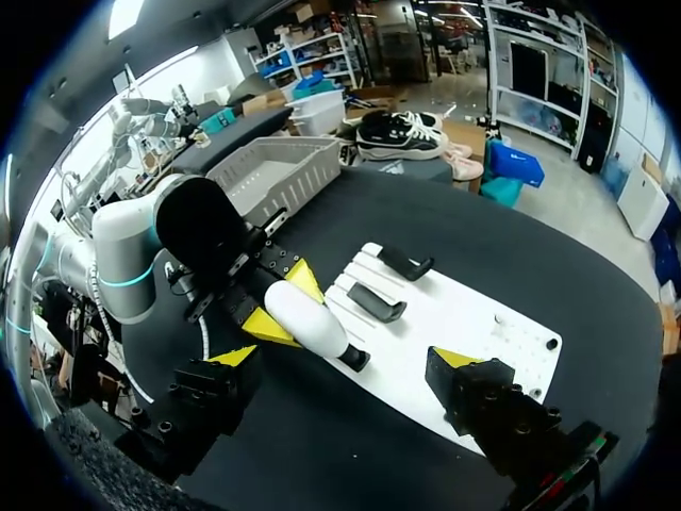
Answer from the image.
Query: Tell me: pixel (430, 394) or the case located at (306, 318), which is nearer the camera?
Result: the case located at (306, 318)
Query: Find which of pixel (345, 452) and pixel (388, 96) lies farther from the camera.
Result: pixel (388, 96)
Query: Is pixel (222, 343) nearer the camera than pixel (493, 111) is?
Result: yes
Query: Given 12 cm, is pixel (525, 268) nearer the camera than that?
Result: no
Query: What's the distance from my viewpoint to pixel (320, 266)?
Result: 31.9 cm
